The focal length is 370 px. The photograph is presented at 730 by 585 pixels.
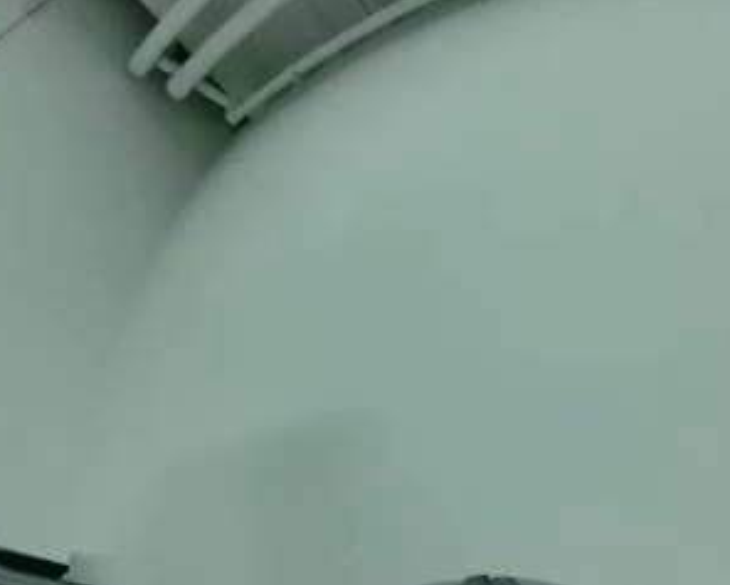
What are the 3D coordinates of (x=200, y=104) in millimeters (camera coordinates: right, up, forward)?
(-773, 865, 1742)

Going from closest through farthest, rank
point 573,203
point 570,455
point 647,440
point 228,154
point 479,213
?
point 647,440
point 570,455
point 573,203
point 479,213
point 228,154

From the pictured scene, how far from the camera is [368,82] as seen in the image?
91.7 centimetres

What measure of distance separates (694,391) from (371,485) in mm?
219

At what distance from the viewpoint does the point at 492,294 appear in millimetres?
272

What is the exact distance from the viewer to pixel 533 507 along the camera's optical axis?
0.535 ft

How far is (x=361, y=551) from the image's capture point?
0.713 feet

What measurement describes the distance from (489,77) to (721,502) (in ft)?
2.009

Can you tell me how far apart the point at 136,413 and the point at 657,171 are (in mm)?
815

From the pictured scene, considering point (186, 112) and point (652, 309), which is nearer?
point (652, 309)

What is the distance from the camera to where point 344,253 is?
1.472ft

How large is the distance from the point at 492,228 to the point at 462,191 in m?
0.079

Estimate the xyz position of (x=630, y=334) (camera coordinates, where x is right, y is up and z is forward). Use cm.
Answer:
(15.7, -1.9, 18.5)

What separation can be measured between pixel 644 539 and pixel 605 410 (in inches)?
2.93

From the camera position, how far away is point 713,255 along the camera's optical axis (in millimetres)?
176

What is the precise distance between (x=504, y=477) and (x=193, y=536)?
13.85 inches

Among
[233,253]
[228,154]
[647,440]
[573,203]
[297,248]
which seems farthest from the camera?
[228,154]

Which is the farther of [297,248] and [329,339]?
[297,248]

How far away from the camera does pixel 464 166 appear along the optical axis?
0.407 metres

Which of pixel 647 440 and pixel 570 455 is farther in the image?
pixel 570 455

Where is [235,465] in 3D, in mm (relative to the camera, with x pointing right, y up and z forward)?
(-139, -166, 361)

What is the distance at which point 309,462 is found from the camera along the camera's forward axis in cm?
29.5

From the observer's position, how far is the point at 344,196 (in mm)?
548
